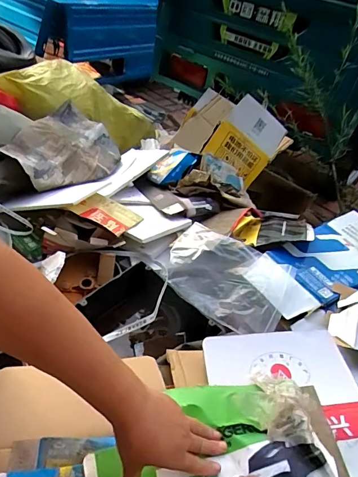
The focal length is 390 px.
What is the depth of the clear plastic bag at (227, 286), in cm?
86.7
